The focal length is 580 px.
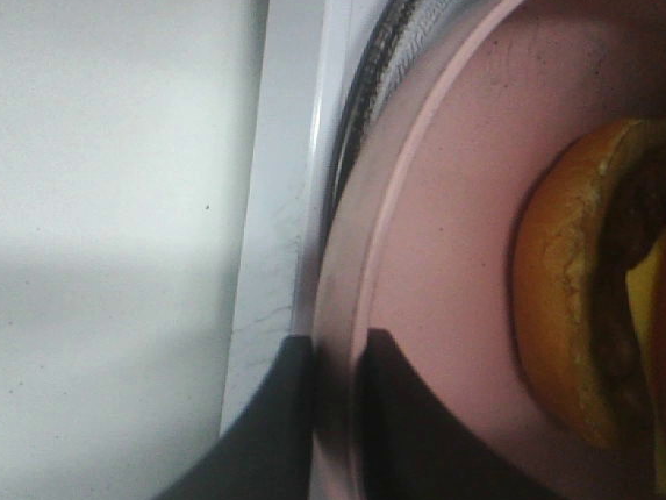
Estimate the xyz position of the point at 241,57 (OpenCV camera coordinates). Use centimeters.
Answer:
(-2.7, -5.8, 17.2)

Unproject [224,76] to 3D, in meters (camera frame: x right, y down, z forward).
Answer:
(-0.032, -0.051, 0.169)

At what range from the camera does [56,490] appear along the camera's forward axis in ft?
0.515

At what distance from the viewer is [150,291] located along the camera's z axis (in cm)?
16.4

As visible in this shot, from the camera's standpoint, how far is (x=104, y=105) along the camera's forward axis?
0.495ft

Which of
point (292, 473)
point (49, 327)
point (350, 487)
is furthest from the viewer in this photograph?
point (49, 327)

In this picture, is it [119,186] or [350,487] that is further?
[119,186]

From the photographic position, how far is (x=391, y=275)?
0.147 m

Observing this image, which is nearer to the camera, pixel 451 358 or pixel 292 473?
pixel 292 473

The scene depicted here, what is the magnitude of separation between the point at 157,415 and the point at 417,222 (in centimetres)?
9.4

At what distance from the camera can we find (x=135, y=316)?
162 millimetres

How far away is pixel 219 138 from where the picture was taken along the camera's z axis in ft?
0.560

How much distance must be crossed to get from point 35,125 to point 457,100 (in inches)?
4.17

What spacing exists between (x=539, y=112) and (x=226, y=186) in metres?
0.095

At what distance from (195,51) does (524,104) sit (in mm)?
95

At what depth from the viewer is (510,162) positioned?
0.560 feet

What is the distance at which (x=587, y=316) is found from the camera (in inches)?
6.36

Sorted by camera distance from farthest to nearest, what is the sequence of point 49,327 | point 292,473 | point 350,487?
1. point 49,327
2. point 350,487
3. point 292,473

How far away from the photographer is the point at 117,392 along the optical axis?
6.40 inches

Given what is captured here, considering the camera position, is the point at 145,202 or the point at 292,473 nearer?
the point at 292,473

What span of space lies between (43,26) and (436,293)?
12.1 cm

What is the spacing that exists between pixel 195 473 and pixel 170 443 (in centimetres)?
11.6

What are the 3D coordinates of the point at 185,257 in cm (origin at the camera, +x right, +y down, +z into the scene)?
(-4.3, 0.2, 16.9)
